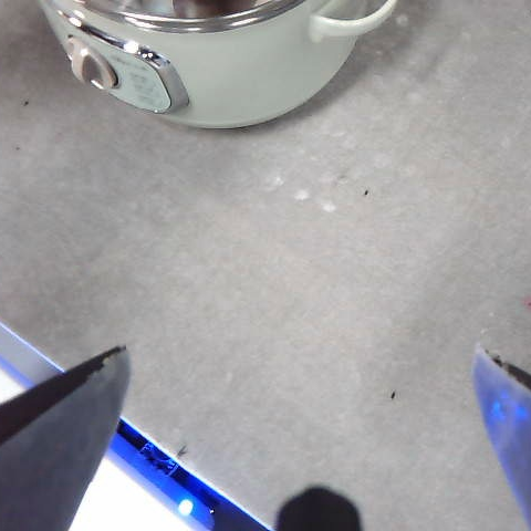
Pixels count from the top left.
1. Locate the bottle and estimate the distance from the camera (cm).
I don't see a bottle.
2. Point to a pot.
238,77
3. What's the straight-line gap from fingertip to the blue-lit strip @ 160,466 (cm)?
8.0 centimetres
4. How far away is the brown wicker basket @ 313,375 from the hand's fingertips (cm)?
The camera can't see the brown wicker basket from here.
